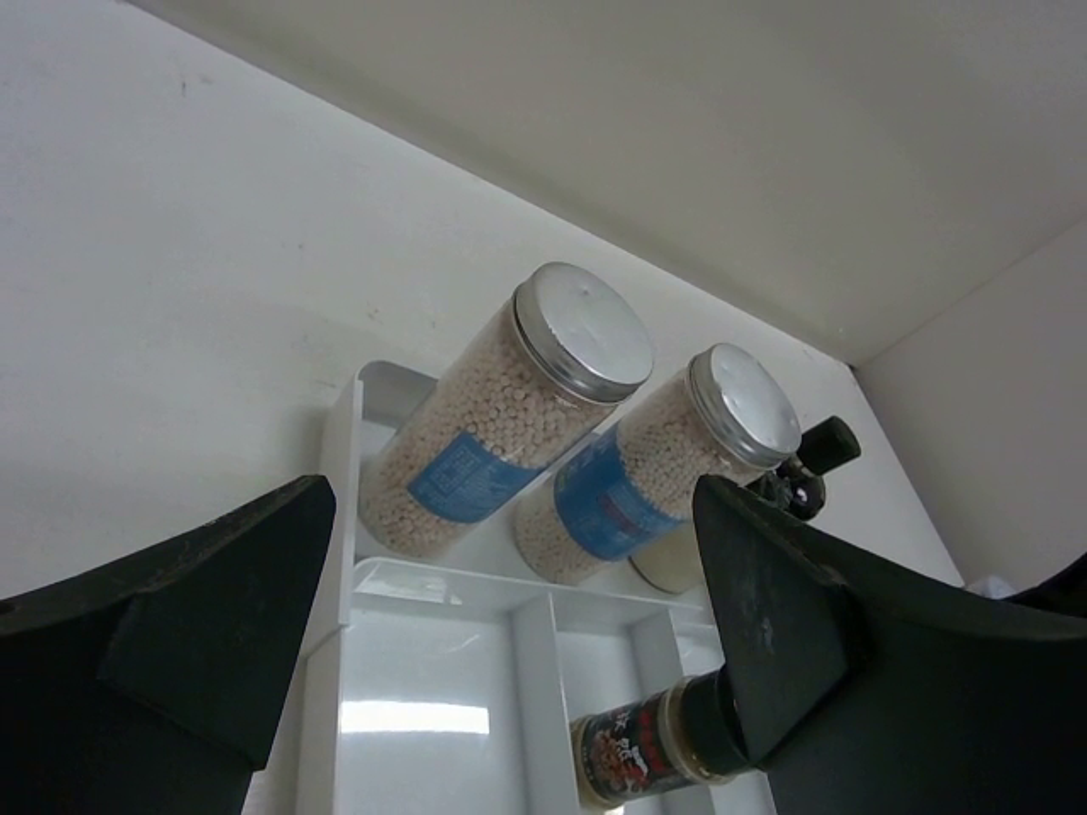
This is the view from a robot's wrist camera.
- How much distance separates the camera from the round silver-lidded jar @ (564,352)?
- It's about 22.3 cm away.
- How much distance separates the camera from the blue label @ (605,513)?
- It's about 31.8 cm away.
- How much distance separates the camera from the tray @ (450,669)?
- It's about 29.6 cm away.
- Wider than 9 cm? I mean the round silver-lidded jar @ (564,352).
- no
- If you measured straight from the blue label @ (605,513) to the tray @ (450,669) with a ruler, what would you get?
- That's roughly 10.1 cm.
